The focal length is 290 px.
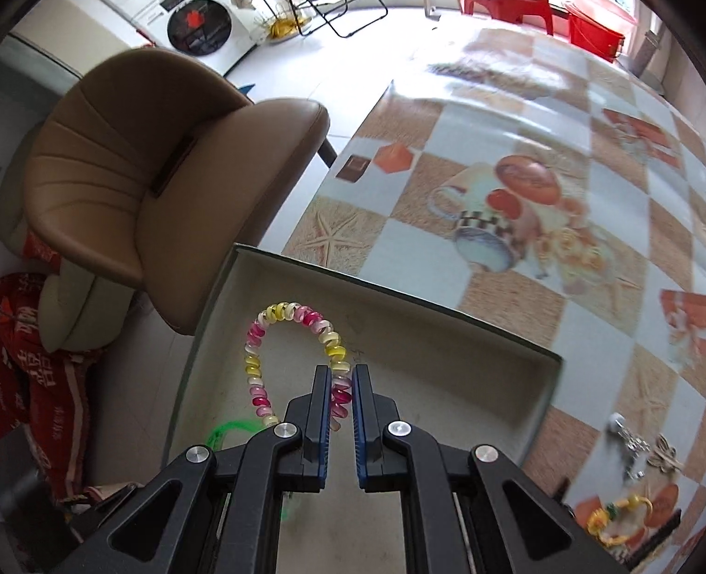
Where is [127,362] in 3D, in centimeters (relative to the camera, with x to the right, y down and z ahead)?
(-110.9, 35.5, 104.7)

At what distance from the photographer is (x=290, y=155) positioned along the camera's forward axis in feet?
1.399

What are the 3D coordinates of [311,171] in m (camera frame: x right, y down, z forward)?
(-0.144, -0.413, 0.954)

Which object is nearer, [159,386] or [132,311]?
[159,386]

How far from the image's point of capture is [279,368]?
0.182m

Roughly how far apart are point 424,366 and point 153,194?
2.250 ft

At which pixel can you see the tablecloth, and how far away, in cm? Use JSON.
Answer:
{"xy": [509, 209], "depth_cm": 16.9}

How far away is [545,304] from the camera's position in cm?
14.8

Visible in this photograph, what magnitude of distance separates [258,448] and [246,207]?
41.4cm

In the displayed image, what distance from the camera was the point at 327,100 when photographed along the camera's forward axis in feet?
3.523

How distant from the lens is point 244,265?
0.623 ft

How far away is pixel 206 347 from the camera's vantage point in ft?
0.594

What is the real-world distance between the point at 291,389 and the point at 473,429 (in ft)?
0.383

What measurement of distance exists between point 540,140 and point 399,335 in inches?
7.62

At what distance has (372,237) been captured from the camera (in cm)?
19.3

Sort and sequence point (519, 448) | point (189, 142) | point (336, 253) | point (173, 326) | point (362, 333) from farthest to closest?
point (189, 142) > point (173, 326) > point (336, 253) > point (362, 333) > point (519, 448)

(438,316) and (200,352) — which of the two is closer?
(438,316)

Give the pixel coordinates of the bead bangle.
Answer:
(296, 313)

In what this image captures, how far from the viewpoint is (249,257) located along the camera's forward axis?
187mm
